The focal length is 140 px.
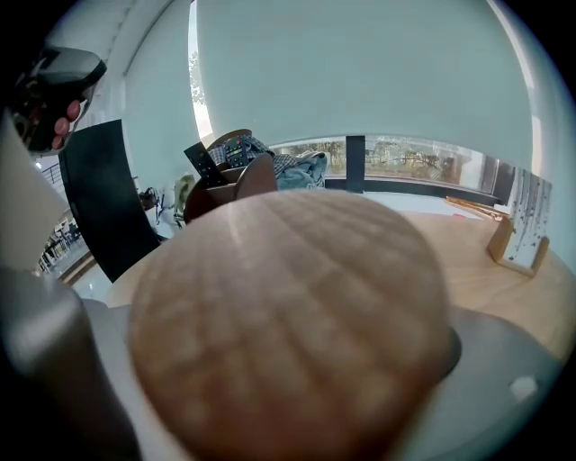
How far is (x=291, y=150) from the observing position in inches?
24.93

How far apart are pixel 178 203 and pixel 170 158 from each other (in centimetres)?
66.9

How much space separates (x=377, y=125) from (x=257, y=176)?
1.579 ft

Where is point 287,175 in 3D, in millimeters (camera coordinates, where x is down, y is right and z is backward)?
(-181, -8, -440)

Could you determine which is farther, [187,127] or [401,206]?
[187,127]

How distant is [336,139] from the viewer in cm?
47.1

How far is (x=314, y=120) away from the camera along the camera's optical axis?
44.4 cm

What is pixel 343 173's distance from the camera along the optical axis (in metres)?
0.63

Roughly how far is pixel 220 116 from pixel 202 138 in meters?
0.20

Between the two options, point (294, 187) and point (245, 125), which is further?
point (245, 125)

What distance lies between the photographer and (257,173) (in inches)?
7.68

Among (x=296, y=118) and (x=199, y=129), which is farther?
(x=199, y=129)

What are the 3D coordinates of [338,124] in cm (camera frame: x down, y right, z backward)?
(-38.7, 18.1, -41.8)

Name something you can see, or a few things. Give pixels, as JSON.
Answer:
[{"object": "container", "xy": [288, 324]}]

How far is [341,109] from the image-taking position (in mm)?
382

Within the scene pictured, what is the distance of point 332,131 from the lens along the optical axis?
1.450 ft

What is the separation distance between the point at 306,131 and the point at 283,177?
24.5 centimetres

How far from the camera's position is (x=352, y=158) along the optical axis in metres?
0.48
